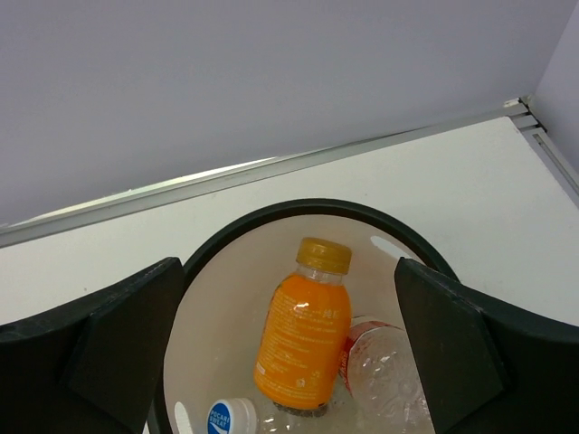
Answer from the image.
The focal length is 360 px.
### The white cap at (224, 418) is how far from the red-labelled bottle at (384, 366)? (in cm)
About 11.1 cm.

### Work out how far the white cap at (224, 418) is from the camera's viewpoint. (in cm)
Maybe 23.5 cm.

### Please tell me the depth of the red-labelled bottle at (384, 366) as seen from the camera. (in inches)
Around 8.8 in.

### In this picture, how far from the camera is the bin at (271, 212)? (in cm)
Estimated at 25.5 cm.

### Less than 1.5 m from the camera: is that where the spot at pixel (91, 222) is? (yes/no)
yes

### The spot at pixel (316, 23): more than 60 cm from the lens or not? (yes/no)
no

